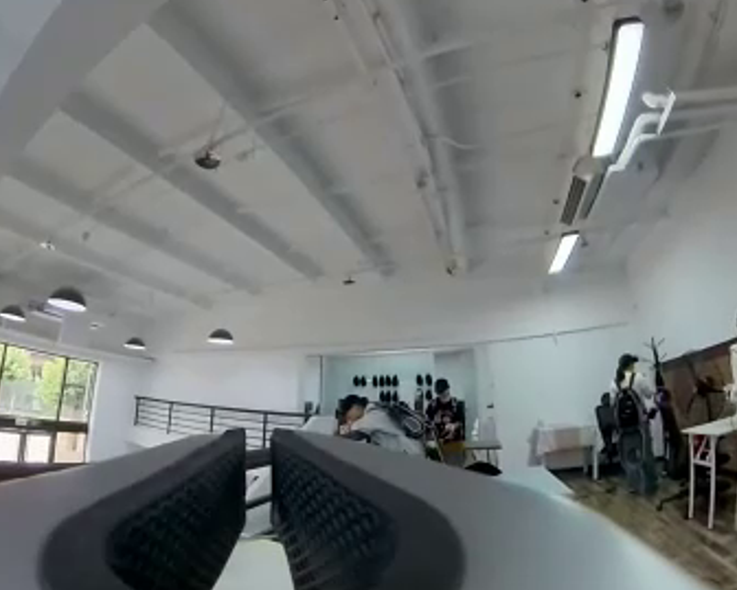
Would you say the point at (433, 178) is behind the point at (490, 356), depth-wise, from the camera's view?
No.
Would you say the point at (444, 178) is behind the point at (398, 231), depth-wise, from the camera's view?
No.
Would you say the point at (457, 345) is behind the point at (452, 194), depth-wise, from the camera's view?
Yes.
How far away does the point at (47, 439) sit from the point where this was shot in m?
4.84m.
